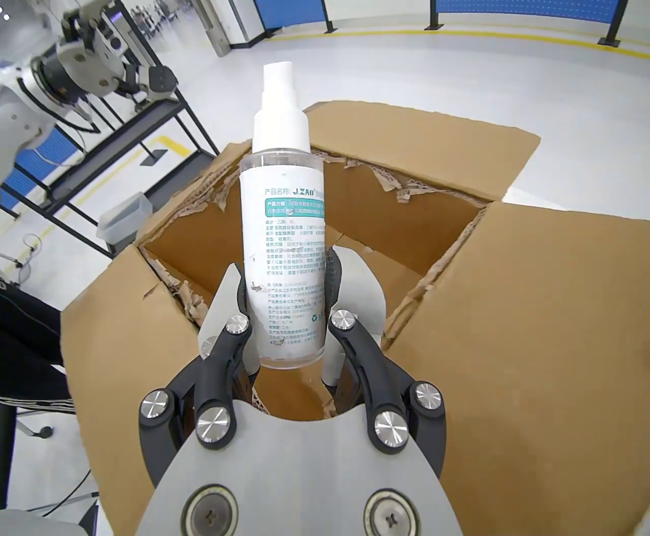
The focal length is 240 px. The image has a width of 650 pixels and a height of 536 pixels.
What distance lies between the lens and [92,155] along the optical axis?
3.240ft

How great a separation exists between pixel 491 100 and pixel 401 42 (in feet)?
4.523

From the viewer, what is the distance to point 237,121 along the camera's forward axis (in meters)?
2.313

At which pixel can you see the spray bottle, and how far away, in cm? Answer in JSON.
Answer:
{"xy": [285, 228], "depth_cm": 9.7}

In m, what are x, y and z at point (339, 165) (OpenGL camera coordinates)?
(0.032, 0.108, -0.274)

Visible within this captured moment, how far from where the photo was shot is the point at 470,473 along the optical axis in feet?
0.335

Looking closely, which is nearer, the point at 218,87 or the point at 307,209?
the point at 307,209

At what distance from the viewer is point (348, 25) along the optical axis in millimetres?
2771

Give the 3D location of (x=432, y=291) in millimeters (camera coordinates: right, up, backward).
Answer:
(81, -20, -160)

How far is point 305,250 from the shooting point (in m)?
0.101

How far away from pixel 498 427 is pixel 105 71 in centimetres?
50.8

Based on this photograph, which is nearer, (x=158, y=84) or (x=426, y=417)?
(x=426, y=417)

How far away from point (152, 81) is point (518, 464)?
1.727 feet

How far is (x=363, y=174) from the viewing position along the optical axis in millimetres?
256

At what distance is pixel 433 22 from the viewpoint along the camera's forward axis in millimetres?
2161

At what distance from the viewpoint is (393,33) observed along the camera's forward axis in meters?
2.398

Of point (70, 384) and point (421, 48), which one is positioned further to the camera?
point (421, 48)

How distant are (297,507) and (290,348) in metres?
0.059
